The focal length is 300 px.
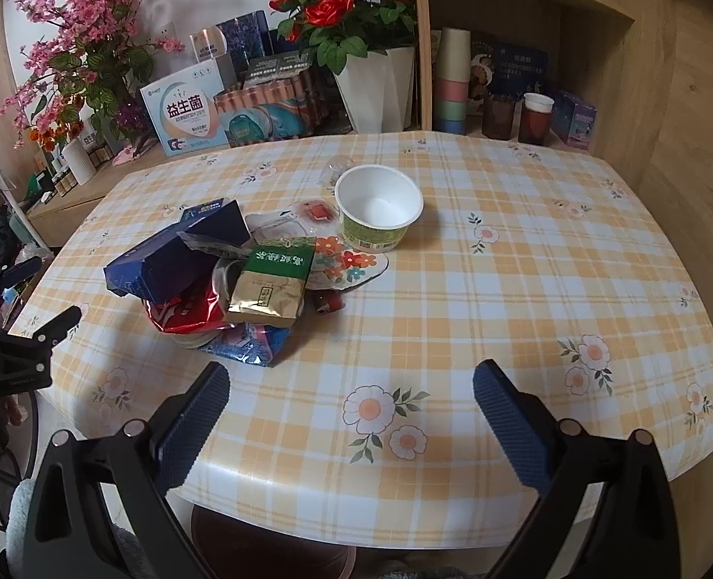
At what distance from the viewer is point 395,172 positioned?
300 mm

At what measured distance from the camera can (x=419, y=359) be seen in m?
0.238

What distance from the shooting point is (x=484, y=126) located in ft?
1.778

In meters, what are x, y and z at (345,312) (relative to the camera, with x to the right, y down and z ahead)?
(-0.010, 0.021, 0.275)

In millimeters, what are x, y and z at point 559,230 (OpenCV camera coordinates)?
(258, -73, 318)

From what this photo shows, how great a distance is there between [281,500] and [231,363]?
0.420ft

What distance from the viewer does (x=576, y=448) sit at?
0.185ft

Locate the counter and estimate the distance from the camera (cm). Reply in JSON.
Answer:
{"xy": [500, 270], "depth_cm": 28.8}

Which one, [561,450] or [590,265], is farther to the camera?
[590,265]

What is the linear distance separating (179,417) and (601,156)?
2.607 ft

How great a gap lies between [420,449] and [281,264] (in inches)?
7.17

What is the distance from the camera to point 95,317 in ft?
0.985

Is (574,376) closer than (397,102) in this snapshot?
Yes

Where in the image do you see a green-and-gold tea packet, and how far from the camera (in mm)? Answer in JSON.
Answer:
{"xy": [273, 285], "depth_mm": 233}

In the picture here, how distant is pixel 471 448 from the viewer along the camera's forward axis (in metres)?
0.188

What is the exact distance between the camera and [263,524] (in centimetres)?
17.4

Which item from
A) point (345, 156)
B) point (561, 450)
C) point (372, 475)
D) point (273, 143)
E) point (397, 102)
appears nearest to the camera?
point (561, 450)

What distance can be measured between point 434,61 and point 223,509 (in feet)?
2.270

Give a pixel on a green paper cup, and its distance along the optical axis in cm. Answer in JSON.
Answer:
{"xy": [379, 211], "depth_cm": 31.0}

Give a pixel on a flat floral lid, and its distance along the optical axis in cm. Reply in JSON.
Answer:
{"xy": [352, 265], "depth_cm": 30.5}

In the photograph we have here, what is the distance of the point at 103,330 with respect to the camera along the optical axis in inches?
11.19
